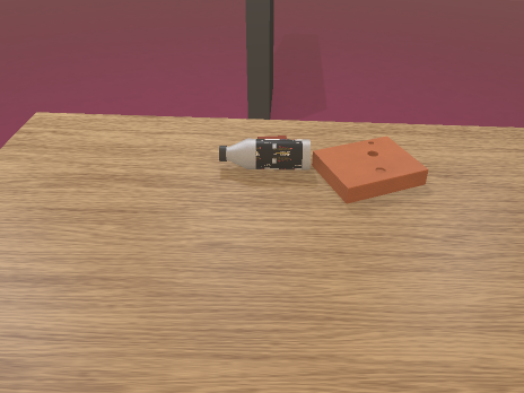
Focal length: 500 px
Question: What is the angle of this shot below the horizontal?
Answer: 35 degrees

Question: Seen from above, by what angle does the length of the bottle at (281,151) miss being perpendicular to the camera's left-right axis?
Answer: 88 degrees

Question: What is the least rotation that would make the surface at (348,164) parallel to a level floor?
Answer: 0 degrees

